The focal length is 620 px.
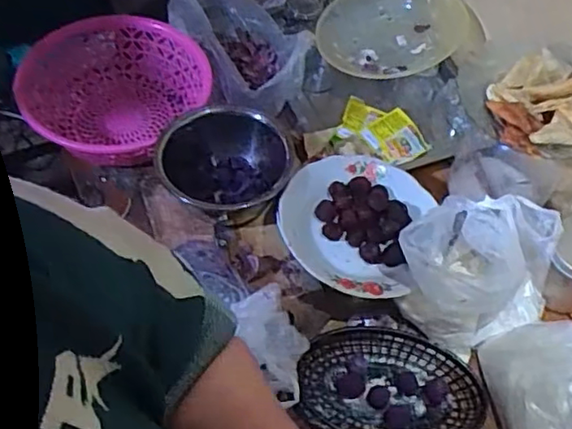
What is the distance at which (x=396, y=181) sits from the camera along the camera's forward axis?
0.83 meters

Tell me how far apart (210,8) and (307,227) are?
437 millimetres

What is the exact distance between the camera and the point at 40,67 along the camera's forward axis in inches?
39.16

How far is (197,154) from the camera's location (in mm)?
829

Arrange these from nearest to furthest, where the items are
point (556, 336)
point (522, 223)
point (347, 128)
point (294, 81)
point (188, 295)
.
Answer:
1. point (188, 295)
2. point (556, 336)
3. point (522, 223)
4. point (294, 81)
5. point (347, 128)

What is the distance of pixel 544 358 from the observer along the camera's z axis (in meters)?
0.66

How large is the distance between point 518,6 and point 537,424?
22.16 inches

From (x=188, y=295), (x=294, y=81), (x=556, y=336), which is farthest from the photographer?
(x=294, y=81)

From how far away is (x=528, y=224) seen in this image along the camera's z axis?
2.430ft

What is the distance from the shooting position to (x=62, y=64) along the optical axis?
1.01m

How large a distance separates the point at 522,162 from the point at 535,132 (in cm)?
18.6

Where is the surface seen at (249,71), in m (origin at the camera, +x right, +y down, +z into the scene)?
(-0.058, -0.227, 0.980)

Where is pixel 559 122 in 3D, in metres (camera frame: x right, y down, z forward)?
(0.305, -0.103, 0.687)

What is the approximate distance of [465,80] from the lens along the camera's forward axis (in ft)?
2.31

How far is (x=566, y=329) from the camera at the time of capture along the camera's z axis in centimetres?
67.1

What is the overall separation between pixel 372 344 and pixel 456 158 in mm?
323

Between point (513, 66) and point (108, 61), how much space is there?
0.63 meters

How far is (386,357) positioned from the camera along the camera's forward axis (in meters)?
0.75

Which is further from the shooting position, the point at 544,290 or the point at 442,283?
the point at 544,290

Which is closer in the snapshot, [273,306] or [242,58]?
[273,306]

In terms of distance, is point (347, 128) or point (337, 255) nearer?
point (337, 255)

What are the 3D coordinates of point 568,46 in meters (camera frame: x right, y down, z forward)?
(0.359, -0.213, 0.782)

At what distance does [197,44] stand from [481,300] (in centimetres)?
56.2
